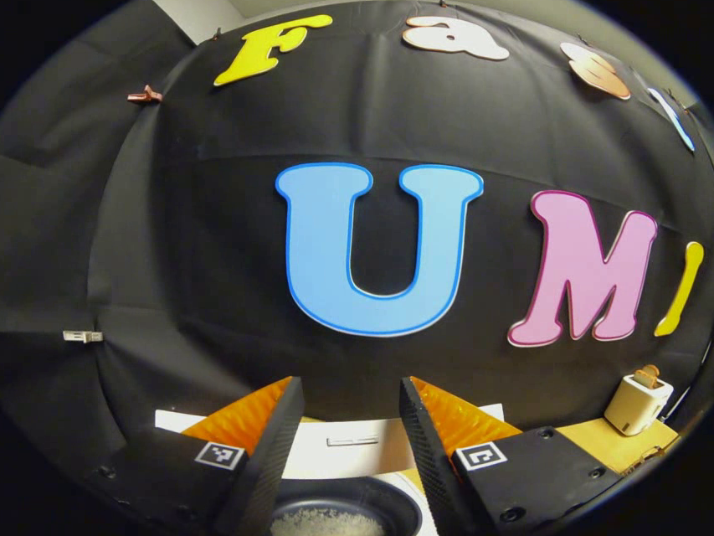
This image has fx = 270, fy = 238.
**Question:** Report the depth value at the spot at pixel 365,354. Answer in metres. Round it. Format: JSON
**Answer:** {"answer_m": 0.46}

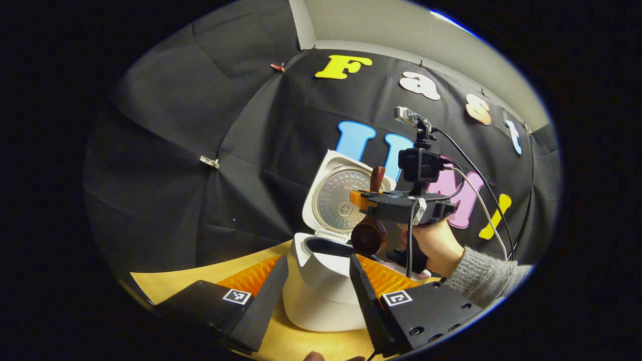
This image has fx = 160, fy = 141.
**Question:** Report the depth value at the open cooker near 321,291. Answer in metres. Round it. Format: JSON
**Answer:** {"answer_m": 0.14}

